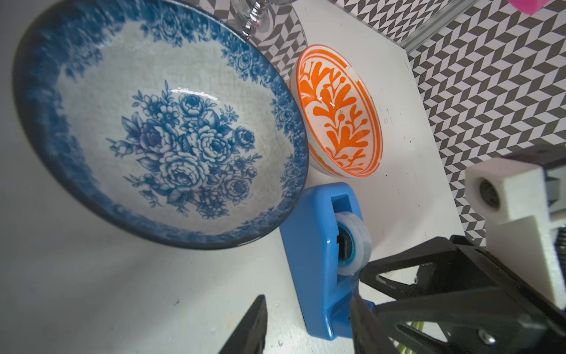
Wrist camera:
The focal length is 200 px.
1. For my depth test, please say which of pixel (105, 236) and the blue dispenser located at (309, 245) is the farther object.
the blue dispenser located at (309, 245)
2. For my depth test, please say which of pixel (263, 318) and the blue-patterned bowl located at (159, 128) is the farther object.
the blue-patterned bowl located at (159, 128)
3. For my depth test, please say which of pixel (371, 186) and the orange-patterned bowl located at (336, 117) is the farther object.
pixel (371, 186)
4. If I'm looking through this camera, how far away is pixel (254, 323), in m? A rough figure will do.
around 0.07m
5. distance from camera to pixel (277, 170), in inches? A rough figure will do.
around 6in
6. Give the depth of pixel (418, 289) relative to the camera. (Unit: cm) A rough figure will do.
around 18cm
